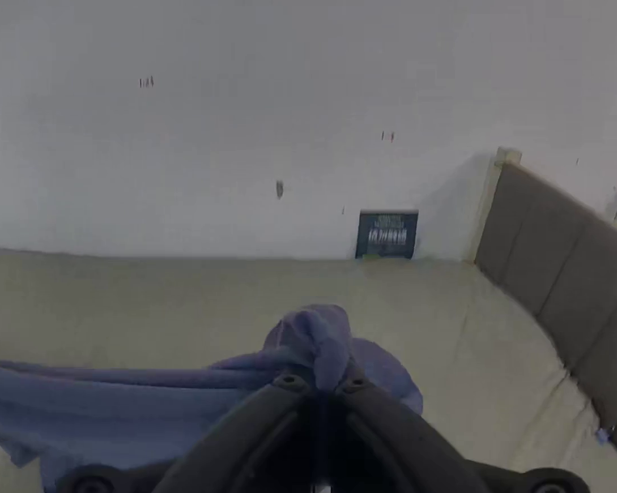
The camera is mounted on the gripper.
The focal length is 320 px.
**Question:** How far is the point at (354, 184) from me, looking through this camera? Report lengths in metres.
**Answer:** About 0.832 metres.

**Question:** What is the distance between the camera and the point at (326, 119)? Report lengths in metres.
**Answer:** About 0.739 metres.

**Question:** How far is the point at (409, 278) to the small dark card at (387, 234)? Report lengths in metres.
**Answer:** ~0.164 metres

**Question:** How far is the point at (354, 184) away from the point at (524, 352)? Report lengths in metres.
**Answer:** Roughly 0.577 metres.

